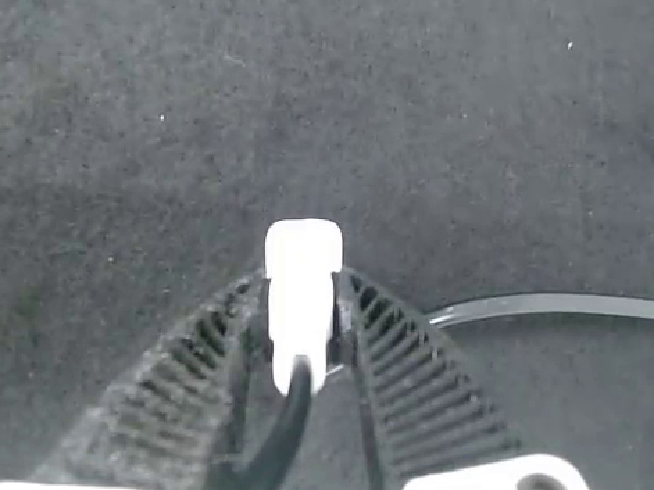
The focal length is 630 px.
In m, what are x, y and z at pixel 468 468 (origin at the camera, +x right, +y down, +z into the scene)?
(0.018, 0.028, 0.082)

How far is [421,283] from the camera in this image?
0.16 m

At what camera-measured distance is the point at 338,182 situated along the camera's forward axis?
0.16 m

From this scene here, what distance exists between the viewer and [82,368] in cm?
16.0

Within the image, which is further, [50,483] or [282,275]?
[282,275]

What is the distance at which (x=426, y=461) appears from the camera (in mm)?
84

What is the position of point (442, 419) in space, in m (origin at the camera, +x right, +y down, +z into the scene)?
(0.016, 0.025, 0.090)

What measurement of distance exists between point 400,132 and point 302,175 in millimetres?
28

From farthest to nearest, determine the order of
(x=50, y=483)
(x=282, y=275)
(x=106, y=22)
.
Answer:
(x=106, y=22) > (x=282, y=275) > (x=50, y=483)

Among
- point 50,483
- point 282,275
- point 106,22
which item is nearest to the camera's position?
point 50,483

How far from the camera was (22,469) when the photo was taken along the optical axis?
160mm

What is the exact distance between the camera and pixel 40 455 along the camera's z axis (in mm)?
160

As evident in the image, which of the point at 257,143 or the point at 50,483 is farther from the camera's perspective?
the point at 257,143

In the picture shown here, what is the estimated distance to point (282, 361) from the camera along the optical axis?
0.397 feet

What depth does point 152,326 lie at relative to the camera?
0.16 metres

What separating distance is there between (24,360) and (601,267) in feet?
0.49

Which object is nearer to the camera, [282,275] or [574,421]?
[282,275]

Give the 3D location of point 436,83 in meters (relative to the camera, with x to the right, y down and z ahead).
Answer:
(0.029, -0.042, 0.162)

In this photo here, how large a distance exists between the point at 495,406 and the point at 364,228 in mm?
77

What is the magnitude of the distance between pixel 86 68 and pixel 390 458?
12.2 cm

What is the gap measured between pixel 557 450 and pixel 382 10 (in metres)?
0.12

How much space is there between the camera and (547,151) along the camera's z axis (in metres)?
0.17

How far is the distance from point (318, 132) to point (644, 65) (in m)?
0.09
